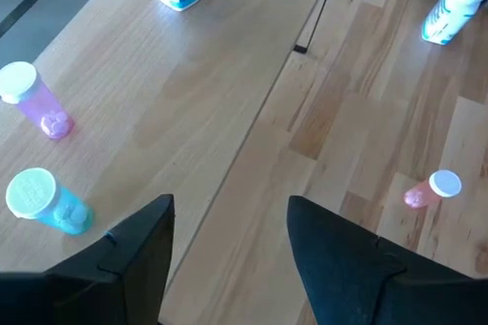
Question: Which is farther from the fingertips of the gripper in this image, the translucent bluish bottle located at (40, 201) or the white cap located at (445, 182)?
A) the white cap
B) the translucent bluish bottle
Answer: A

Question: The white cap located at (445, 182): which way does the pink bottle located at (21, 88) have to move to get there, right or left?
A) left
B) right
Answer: B

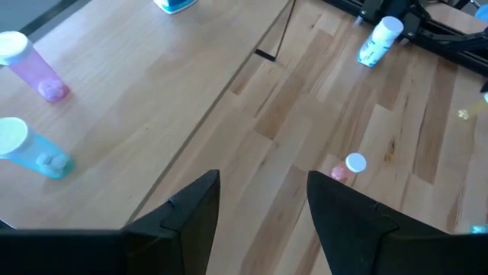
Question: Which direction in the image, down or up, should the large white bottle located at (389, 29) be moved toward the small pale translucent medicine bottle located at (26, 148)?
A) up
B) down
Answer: B

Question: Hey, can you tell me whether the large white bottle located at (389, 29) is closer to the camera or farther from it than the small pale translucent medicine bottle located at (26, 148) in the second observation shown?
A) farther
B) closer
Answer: A

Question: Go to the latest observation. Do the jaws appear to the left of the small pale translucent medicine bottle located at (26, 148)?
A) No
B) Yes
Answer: A

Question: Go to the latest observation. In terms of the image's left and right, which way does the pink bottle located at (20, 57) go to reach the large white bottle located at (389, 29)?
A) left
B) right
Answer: B

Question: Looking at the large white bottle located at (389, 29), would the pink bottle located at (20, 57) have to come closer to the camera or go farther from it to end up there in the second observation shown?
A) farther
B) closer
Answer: A

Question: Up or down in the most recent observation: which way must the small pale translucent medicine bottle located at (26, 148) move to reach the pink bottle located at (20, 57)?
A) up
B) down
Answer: A

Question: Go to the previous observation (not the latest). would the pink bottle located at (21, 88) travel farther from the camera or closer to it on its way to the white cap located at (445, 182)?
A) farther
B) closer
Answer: A

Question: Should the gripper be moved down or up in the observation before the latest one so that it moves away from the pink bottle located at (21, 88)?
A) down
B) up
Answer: A

